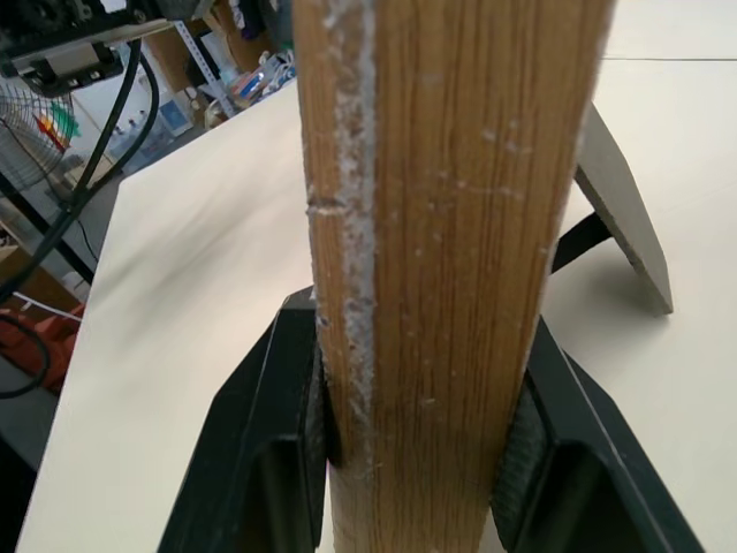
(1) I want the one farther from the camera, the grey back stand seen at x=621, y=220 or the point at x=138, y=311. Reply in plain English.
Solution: The point at x=138, y=311.
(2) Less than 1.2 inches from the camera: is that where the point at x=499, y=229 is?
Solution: no
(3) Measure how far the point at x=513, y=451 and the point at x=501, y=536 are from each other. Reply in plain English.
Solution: 0.7 inches
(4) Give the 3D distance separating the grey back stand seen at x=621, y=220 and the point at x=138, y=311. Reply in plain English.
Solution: Looks like 12.0 inches.
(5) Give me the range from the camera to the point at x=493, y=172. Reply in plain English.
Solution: Close to 2.0 inches.
